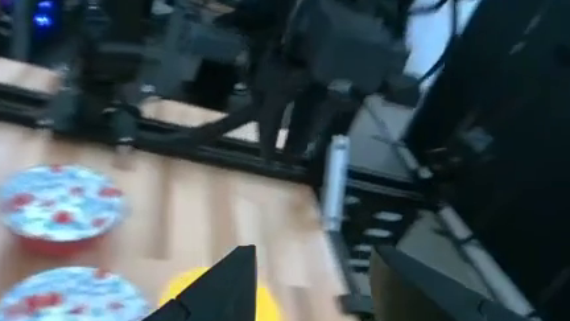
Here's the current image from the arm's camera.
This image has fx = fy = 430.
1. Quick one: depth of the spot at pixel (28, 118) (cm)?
59.4 cm
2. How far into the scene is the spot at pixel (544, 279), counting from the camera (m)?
2.087 m
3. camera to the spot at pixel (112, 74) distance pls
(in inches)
22.3 in
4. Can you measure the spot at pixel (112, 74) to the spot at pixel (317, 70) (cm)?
39.5 cm
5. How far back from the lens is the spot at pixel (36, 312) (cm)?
35.1 cm
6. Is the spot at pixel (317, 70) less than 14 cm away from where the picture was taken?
Nope
